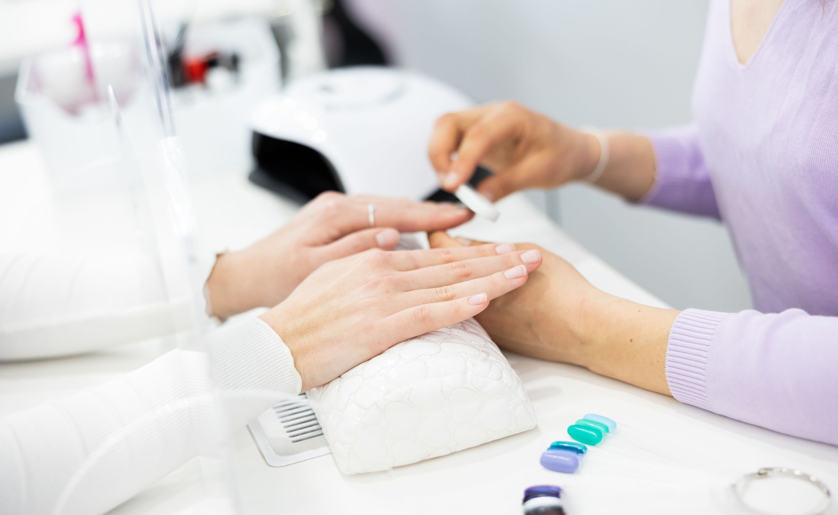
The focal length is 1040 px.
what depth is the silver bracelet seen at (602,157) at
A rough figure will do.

Around 88 cm.

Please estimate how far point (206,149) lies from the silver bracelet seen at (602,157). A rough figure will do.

Around 40 cm.

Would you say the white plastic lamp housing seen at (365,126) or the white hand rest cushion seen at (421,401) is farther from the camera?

The white plastic lamp housing.

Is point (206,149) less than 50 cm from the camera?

No.

